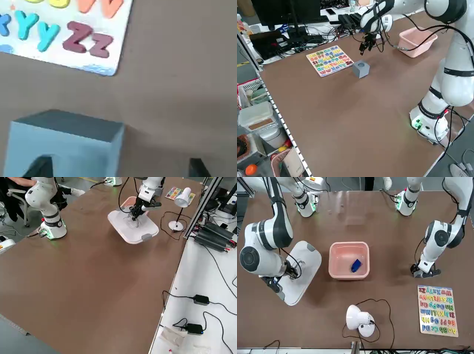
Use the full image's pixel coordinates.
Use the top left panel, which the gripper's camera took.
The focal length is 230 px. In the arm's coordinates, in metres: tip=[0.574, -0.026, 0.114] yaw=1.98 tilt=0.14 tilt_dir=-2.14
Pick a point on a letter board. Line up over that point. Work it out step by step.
Letter board: pixel (30, 5)
Going straight down, the gripper lands at: (136, 128)
Error right in the picture ≈ -0.122 m
Error up in the picture ≈ 0.143 m
Picture right, in the arm's axes = (cos(yaw), sin(yaw)) = (cos(1.98), sin(1.98)) = (-0.398, 0.917)
Picture up, in the arm's axes = (-sin(yaw), cos(yaw)) = (-0.917, -0.398)
Move = error right × picture right + error up × picture up = -0.122 × (-0.398, 0.917) + 0.143 × (-0.917, -0.398) = (-0.083, -0.169) m
New position = tip + move = (0.574, -0.026) + (-0.083, -0.169) = (0.491, -0.195) m
Length of the move = √((-0.083)² + (-0.169)²) = 0.188 m
Lined up before moving (within 0.02 m)? 0.188 ≥ 0.02, so no
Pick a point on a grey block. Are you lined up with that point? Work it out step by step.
Grey block: pixel (76, 142)
Going straight down, the gripper lands at: (136, 128)
Error right in the picture ≈ -0.045 m
Error up in the picture ≈ 0.003 m
Picture right, in the arm's axes = (cos(yaw), sin(yaw)) = (cos(1.98), sin(1.98)) = (-0.398, 0.917)
Picture up, in the arm's axes = (-sin(yaw), cos(yaw)) = (-0.917, -0.398)
Move = error right × picture right + error up × picture up = -0.045 × (-0.398, 0.917) + 0.003 × (-0.917, -0.398) = (0.015, -0.042) m
New position = tip + move = (0.574, -0.026) + (0.015, -0.042) = (0.589, -0.068) m
Length of the move = √(0.015² + (-0.042)²) = 0.045 m
Lined up (within 0.02 m)? 0.045 ≥ 0.02, so no
